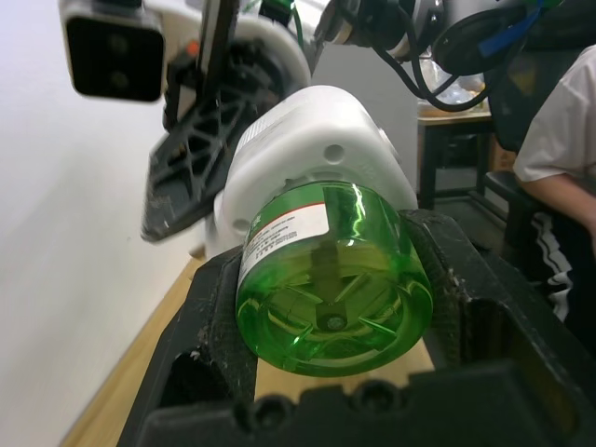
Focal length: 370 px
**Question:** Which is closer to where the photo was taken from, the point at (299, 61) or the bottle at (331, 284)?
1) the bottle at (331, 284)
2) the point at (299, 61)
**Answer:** 1)

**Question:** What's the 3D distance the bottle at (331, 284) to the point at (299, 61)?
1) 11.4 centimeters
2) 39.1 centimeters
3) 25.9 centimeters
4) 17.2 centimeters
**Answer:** 1)

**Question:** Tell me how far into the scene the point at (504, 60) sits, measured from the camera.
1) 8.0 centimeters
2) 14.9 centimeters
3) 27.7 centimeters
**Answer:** 3)

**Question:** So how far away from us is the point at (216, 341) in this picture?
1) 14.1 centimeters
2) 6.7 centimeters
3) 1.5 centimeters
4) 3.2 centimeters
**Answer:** 2)

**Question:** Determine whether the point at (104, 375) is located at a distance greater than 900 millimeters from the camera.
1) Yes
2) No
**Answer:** 2)

